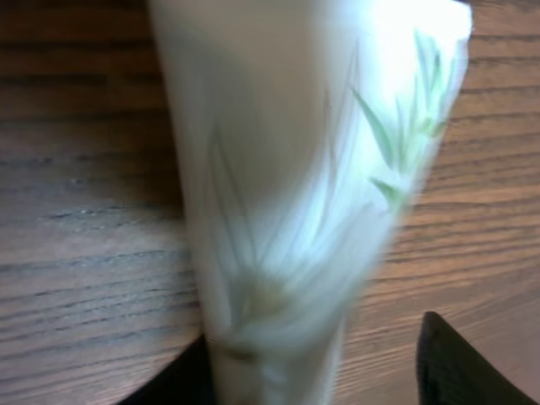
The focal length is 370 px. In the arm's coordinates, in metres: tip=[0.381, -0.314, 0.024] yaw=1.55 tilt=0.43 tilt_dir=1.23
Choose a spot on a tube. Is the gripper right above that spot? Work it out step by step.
Tube: at (299, 169)
Spot straight below the gripper: (288, 268)
Error right in the image ≈ 0.005 m
Error up in the image ≈ 0.033 m
Image right, in the arm's axes = (cos(yaw), sin(yaw)) = (cos(1.55), sin(1.55)) = (0.021, 1.000)
Image up, in the arm's axes = (-sin(yaw), cos(yaw)) = (-1.000, 0.021)
Move = error right × image right + error up × image up = 0.005 × (0.021, 1.000) + 0.033 × (-1.000, 0.021) = (-0.033, 0.006) m
Goal = tip + move = (0.381, -0.314) + (-0.033, 0.006) = (0.348, -0.308) m
Distance to move = √((-0.033)² + 0.006²) = 0.034 m
Lined up (within 0.02 m)? 0.034 ≥ 0.02, so no
